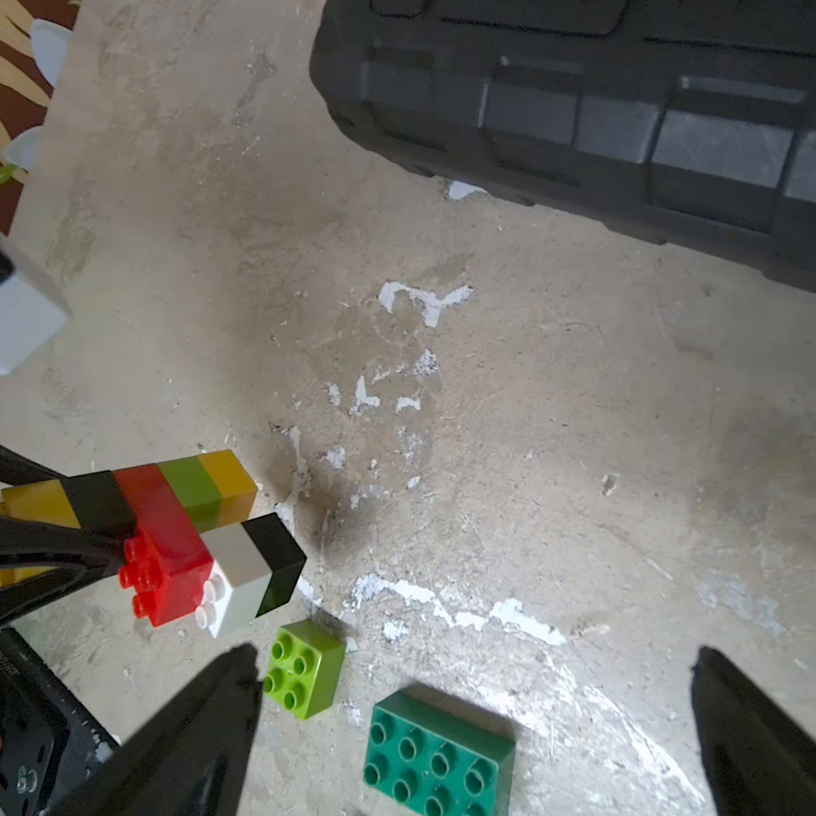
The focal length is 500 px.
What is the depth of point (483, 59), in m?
0.185
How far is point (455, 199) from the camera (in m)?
0.278
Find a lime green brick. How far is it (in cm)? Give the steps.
Location: (308, 653)
Opposite edges: (271, 661), (338, 678)
Span in pixels = sqrt((338 - 271)**2 + (678 - 661)**2) = 69 px
Physical span ~ 3.5 cm
Depth = focal length * physical span / span in pixels = 500 * 3.5 / 69 = 25.4 cm
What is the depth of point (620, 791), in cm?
19.6
